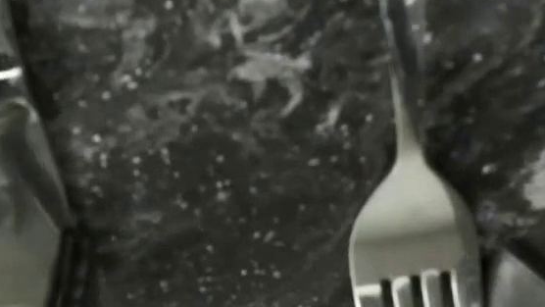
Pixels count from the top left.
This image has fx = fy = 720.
**Question:** Distance between the spot at (6,190) and the four-tined metal fork at (413,219) please
I need it in cm. A rough figure will do.
**Answer:** 8

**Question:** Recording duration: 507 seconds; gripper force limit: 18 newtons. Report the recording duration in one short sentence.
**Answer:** The recording duration is 507 seconds.

**Question:** Are the camera and the spot at (6,190) less than 8 centimetres apart? Write 1 for yes and 0 for no.
**Answer:** 0

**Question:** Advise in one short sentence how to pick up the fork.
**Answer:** Grip it by the handle and keep clear of the tines.

**Question:** Where along the depth axis is the four-tined metal fork at (413,219), counting from the camera? I need it in cm. A rough figure will do.
**Answer:** 15

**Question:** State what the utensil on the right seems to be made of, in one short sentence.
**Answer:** It seems to be made of shiny metal.

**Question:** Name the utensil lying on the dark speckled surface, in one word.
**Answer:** Fork

